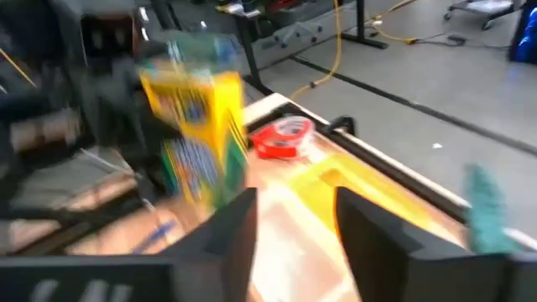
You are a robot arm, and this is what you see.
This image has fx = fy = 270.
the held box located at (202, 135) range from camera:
21 centimetres
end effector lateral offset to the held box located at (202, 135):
left: 6 centimetres
